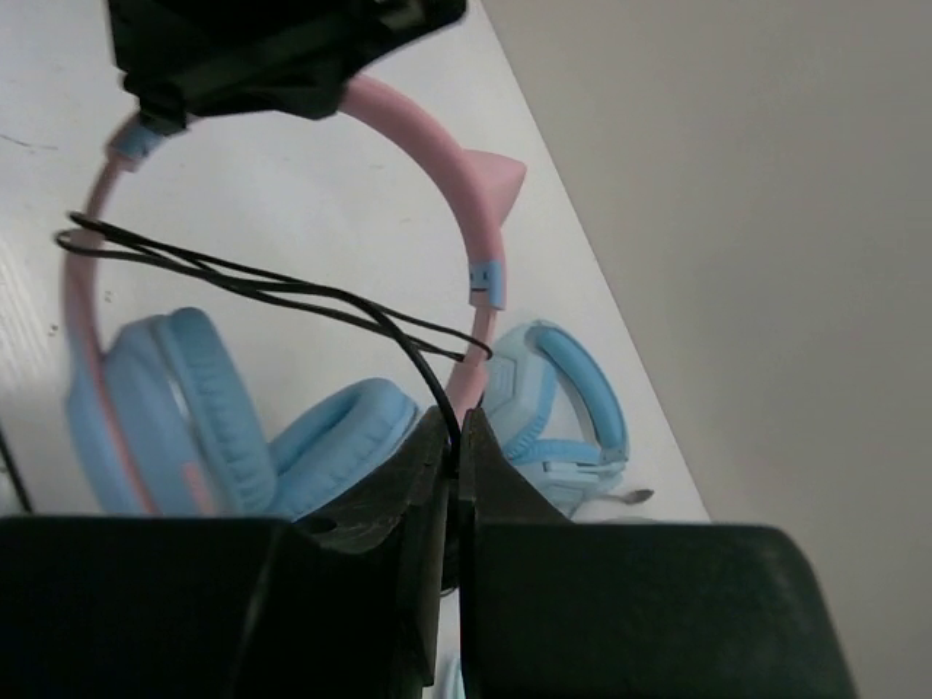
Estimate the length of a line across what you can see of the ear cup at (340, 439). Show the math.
Real size ≈ 6.7 cm
Edges: (277, 489), (403, 391)
Size in pixels = √((403 - 277)² + (489 - 391)²) = 160 px
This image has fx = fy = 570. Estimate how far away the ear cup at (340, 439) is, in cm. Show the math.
Distance = focal length × real size / size in pixels = 570 × 6.7 / 160 = 23.9 cm
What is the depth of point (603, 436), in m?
0.669
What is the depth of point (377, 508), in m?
0.081
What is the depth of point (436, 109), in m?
0.698
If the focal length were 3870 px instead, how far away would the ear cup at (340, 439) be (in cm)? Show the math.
Distance = focal length × real size / size in pixels = 3870 × 6.7 / 160 = 162.1 cm
